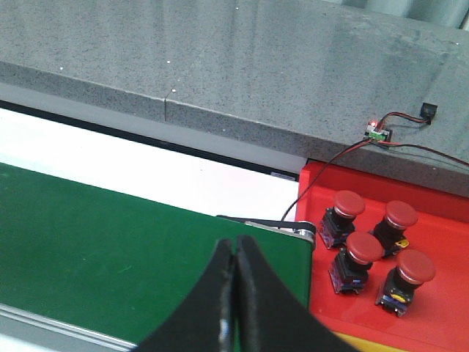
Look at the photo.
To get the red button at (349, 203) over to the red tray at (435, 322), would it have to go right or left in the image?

right

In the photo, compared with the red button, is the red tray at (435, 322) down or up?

down

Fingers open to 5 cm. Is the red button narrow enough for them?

Yes

